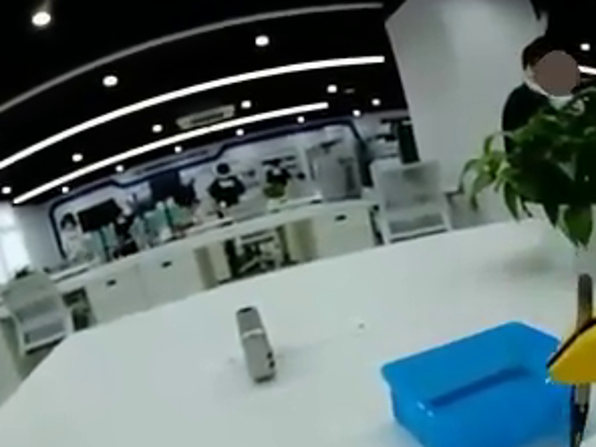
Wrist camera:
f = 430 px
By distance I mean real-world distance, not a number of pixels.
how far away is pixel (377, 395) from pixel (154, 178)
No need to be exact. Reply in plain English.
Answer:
The vector from pixel (154, 178) to pixel (377, 395) has a length of 5317 millimetres.
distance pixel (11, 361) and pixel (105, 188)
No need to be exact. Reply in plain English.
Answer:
Taking depth into account, pixel (11, 361) and pixel (105, 188) are 3193 millimetres apart.
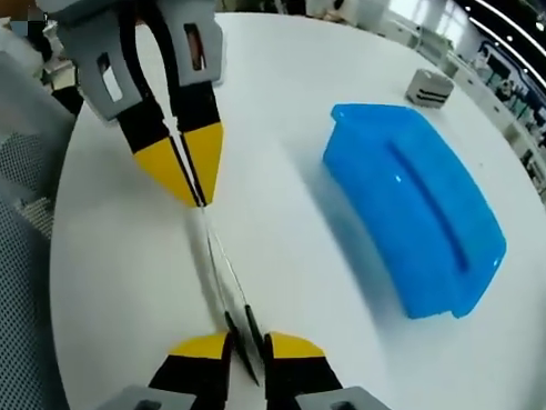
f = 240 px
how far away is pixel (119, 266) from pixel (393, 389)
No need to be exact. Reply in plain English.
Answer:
The vector from pixel (393, 389) to pixel (119, 266) has a length of 205 millimetres.
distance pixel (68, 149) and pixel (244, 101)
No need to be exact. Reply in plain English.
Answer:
Taking depth into account, pixel (68, 149) and pixel (244, 101) are 196 millimetres apart.
